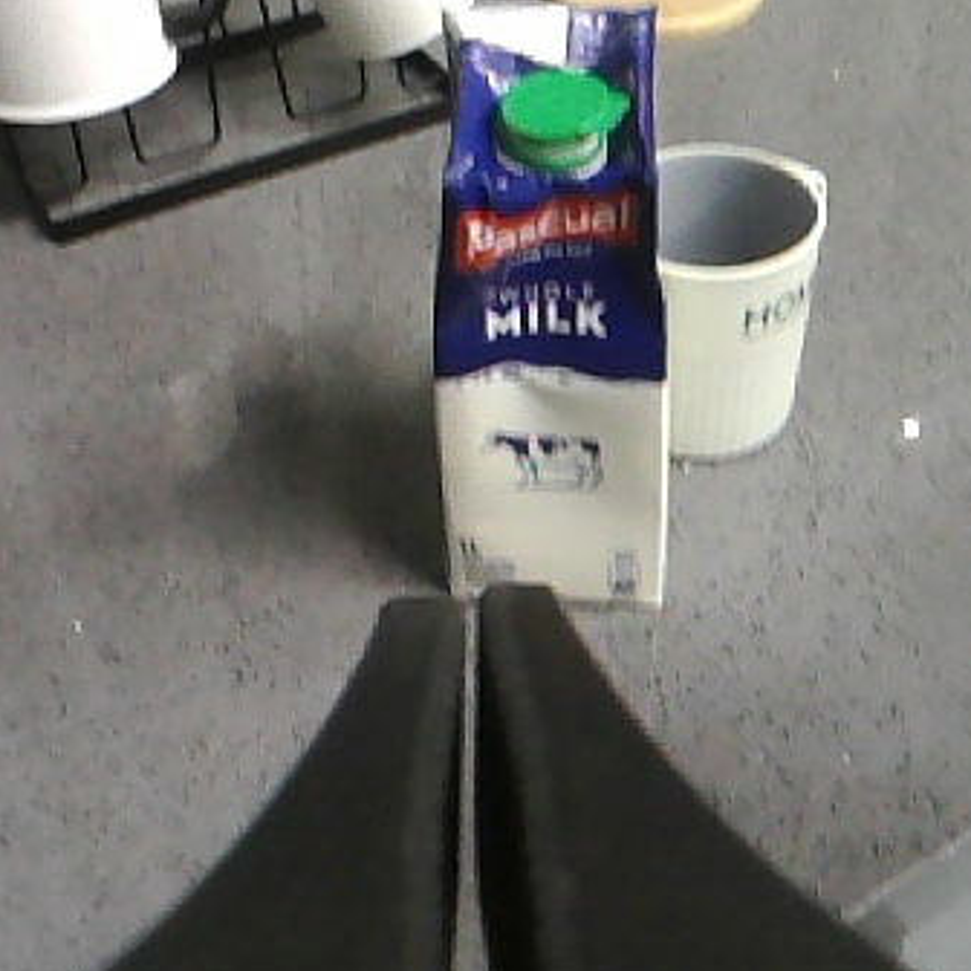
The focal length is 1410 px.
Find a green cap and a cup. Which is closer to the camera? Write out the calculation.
Green cap: at (559, 114), depth ≈ 38.3 cm
Cup: at (741, 206), depth ≈ 55.3 cm
Depths: 38.3 < 55.3
Closer to the camera: green cap
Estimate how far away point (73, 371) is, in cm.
60.7
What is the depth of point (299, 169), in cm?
71.5
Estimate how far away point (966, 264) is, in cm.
61.3
